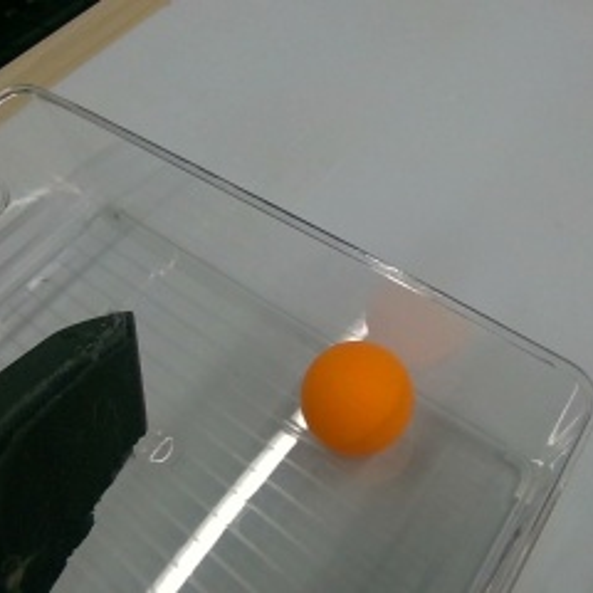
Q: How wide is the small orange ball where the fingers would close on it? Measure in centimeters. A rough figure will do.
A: 4
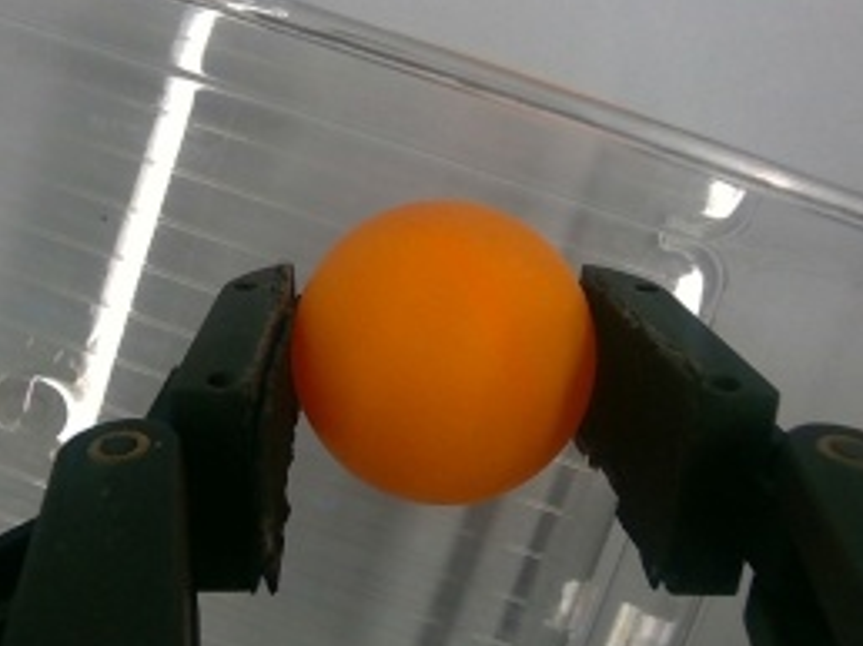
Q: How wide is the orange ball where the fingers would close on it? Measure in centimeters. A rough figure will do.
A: 3
